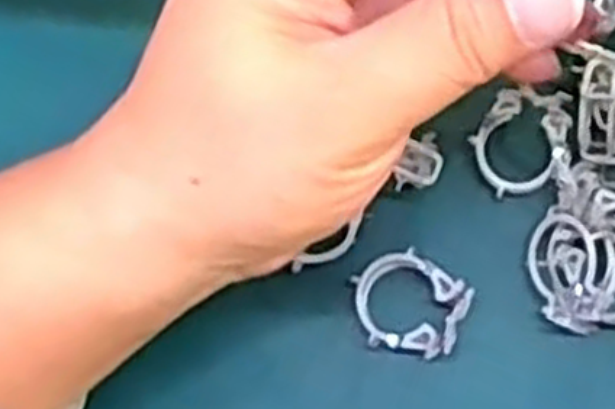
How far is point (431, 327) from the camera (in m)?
0.294
